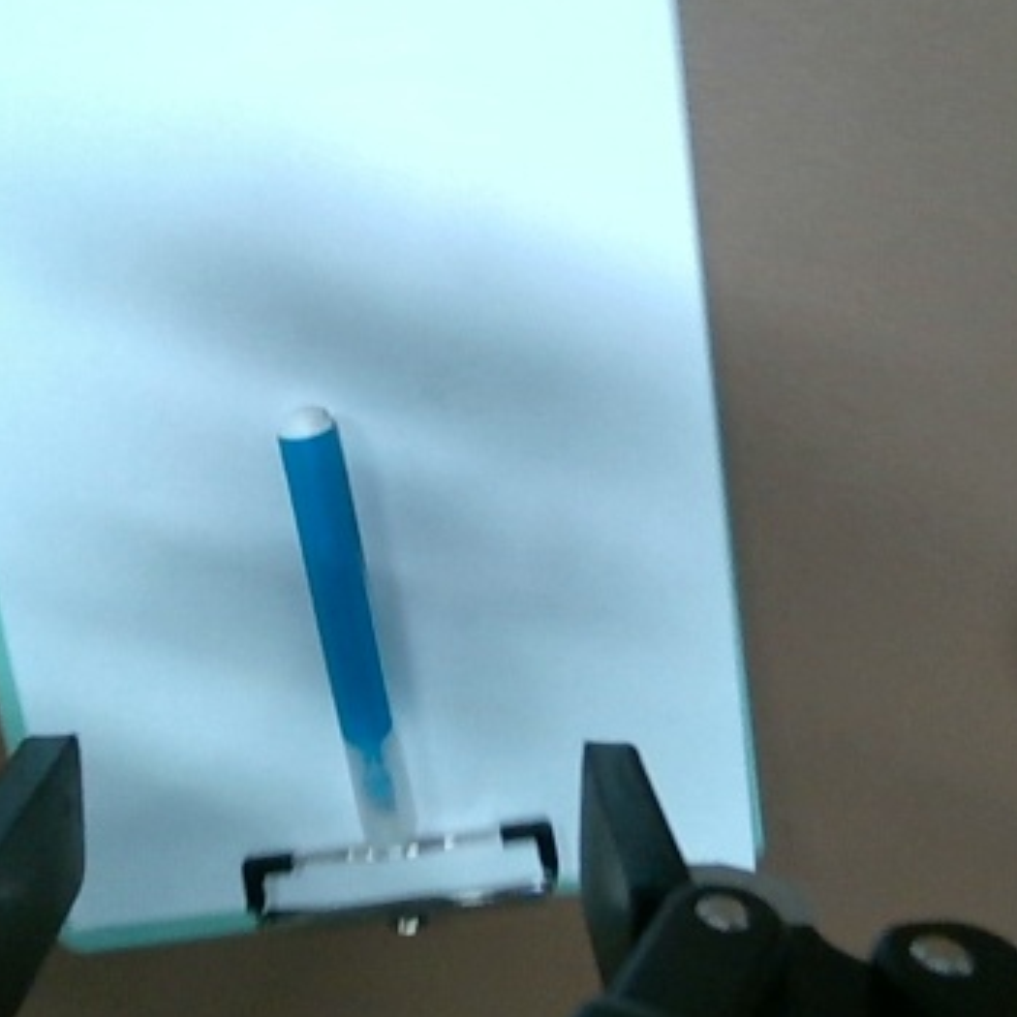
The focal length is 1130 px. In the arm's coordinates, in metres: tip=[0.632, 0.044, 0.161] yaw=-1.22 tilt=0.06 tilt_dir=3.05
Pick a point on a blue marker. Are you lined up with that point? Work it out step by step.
Blue marker: pixel (306, 437)
Spot straight below the gripper: (384, 497)
Error right in the picture ≈ -0.021 m
Error up in the picture ≈ 0.019 m
Picture right, in the arm's axes = (cos(yaw), sin(yaw)) = (cos(-1.22), sin(-1.22)) = (0.344, -0.939)
Picture up, in the arm's axes = (-sin(yaw), cos(yaw)) = (0.939, 0.344)
Move = error right × picture right + error up × picture up = -0.021 × (0.344, -0.939) + 0.019 × (0.939, 0.344) = (0.011, 0.026) m
New position = tip + move = (0.632, 0.044) + (0.011, 0.026) = (0.643, 0.070) m
Length of the move = √(0.011² + 0.026²) = 0.028 m
Lined up (within 0.02 m)? 0.028 ≥ 0.02, so no
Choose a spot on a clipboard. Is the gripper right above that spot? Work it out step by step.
Clipboard: pixel (242, 138)
Spot straight below the gripper: (384, 497)
Error right in the picture ≈ -0.037 m
Error up in the picture ≈ 0.101 m
Picture right, in the arm's axes = (cos(yaw), sin(yaw)) = (cos(-1.22), sin(-1.22)) = (0.344, -0.939)
Picture up, in the arm's axes = (-sin(yaw), cos(yaw)) = (0.939, 0.344)
Move = error right × picture right + error up × picture up = -0.037 × (0.344, -0.939) + 0.101 × (0.939, 0.344) = (0.082, 0.069) m
New position = tip + move = (0.632, 0.044) + (0.082, 0.069) = (0.714, 0.113) m
Length of the move = √(0.082² + 0.069²) = 0.107 m
Lined up (within 0.02 m)? 0.107 ≥ 0.02, so no
